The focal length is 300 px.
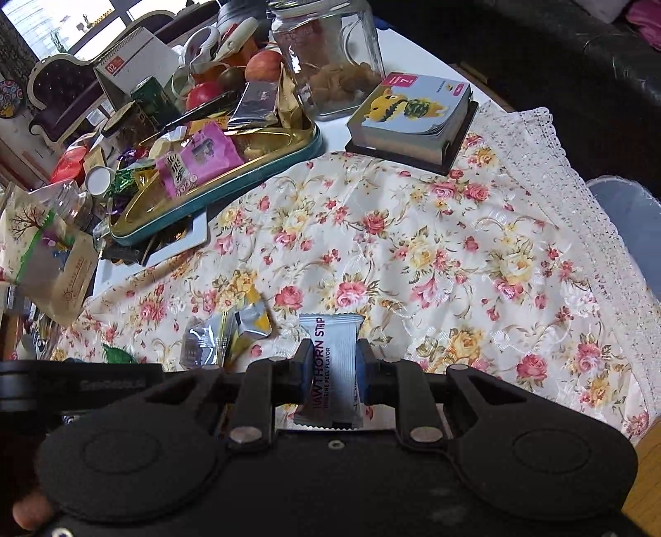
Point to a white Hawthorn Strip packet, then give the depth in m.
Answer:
[333,359], 0.128 m

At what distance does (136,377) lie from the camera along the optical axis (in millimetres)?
105

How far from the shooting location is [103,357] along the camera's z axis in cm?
30.4

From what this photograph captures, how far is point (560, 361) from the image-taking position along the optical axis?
183 mm

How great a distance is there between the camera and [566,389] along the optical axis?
6.82 inches

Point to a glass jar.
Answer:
[331, 54]

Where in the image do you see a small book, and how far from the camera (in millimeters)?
(413, 112), 294 millimeters

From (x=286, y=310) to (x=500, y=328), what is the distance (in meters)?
0.17

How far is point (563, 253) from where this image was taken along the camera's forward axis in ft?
0.70

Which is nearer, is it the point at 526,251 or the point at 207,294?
the point at 526,251

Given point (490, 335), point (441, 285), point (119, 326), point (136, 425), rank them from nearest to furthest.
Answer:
1. point (136, 425)
2. point (490, 335)
3. point (441, 285)
4. point (119, 326)

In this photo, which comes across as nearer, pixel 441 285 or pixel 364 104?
pixel 441 285

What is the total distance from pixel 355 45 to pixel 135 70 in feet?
1.48

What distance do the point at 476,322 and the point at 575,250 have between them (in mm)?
115

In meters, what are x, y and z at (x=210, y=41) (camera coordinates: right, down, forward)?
(-0.271, -0.484, 0.474)

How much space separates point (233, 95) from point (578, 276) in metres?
0.46

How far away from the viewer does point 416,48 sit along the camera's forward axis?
435mm

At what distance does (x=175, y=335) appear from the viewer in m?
0.29

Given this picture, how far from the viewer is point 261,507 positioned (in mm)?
37

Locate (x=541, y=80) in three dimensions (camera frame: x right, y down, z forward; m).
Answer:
(0.483, -0.452, 0.510)

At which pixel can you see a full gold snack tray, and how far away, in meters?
[231,186], 0.318 meters
